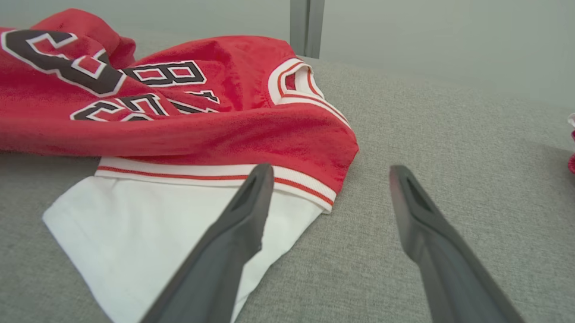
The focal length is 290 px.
which is deeper the surface at (280,190) or the surface at (351,279) surface at (280,190)
How far away does the surface at (87,182) sit from the point where this was shot (centimetres)? 21.4
dist the surface at (553,138) to the surface at (5,173) (centimetres)? 49.1
Which one is more in the foreground, the surface at (5,173) or the surface at (552,88)? surface at (5,173)
The surface at (285,98) — depth (centimetres)? 25.9
Distance from the surface at (87,182) to the surface at (280,190) (centimetres)? 13.2
What distance separates the surface at (553,138) from the camera (centimetres)? 28.0
